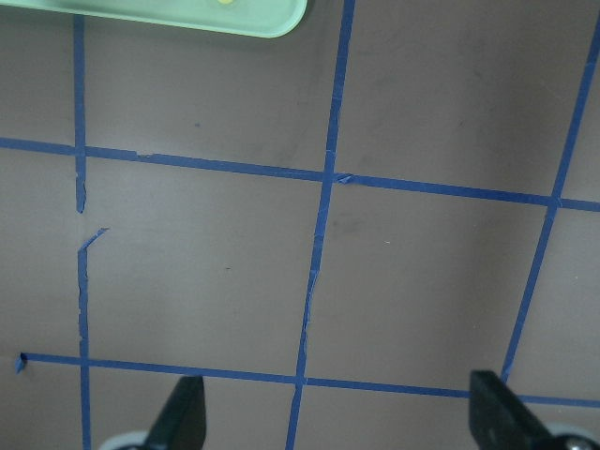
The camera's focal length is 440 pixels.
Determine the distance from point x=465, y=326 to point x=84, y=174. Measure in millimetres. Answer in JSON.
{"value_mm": 434}
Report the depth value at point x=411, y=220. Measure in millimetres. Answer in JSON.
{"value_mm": 451}
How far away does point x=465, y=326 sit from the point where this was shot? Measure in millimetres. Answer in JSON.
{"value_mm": 488}
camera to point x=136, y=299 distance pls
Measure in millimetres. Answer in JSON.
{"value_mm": 468}
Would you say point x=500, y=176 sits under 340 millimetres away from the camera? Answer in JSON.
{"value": false}
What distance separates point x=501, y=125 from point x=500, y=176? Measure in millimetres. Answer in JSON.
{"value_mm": 51}
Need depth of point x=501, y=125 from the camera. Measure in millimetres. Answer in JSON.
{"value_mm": 425}
